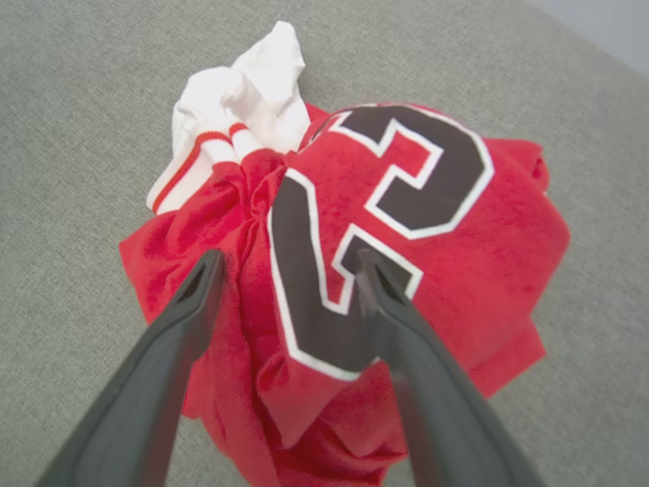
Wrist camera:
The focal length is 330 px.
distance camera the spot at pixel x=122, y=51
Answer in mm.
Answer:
That's 195 mm.
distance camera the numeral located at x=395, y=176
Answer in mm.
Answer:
That's 107 mm.
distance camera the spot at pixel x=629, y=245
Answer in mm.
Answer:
That's 205 mm.
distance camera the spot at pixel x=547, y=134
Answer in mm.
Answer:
That's 220 mm.
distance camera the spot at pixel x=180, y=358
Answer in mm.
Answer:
That's 71 mm.
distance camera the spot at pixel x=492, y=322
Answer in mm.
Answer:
That's 105 mm.
